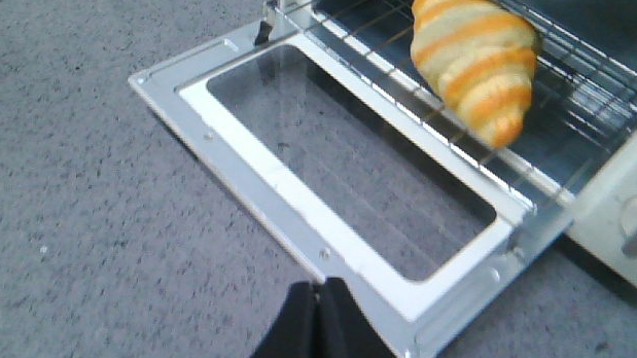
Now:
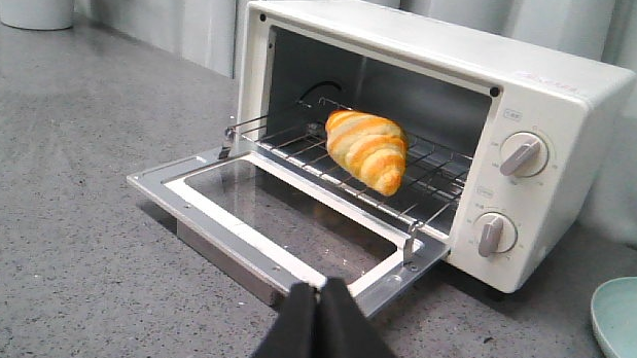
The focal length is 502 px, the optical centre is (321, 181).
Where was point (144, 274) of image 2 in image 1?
[156, 229]
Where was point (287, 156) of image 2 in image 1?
[347, 35]
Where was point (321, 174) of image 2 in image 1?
[393, 69]
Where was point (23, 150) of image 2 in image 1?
[5, 11]
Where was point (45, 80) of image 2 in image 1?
out of view
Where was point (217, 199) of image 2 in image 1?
[251, 112]
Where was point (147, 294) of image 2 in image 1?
[159, 264]
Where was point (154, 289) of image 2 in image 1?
[168, 256]
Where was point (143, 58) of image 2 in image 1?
out of view
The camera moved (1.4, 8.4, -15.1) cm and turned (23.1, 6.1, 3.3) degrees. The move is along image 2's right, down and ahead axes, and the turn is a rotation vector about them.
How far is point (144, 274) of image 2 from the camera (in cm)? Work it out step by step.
Match in image 1: (156, 229)
Lens distortion: small
With the camera's turn undone = (156, 229) rotated by (-23.1, -6.1, -3.3) degrees = (75, 476)
Parallax in y = 476 − 274 = 202 px
Pixels from centre = 476 − 181 = 295 px
Depth = (focal length × move down − pixels from centre × move ahead) ÷ parallax = (502 × 8.4 − 295 × (-15.1)) ÷ 202 = (4216.8 − (-4454.5)) ÷ 202 = 8671.3 ÷ 202 = 42.9 cm
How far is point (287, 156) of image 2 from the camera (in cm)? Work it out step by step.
Match in image 1: (347, 35)
Lens distortion: small
With the camera's turn undone = (347, 35) rotated by (-23.1, -6.1, -3.3) degrees = (290, 242)
Parallax in y = 242 − 156 = 86 px
Pixels from centre = 242 − 181 = 61 px
Depth = (focal length × move down − pixels from centre × move ahead) ÷ parallax = (502 × 8.4 − 61 × (-15.1)) ÷ 86 = (4216.8 − (-921.1)) ÷ 86 = 5137.9 ÷ 86 = 59.7 cm
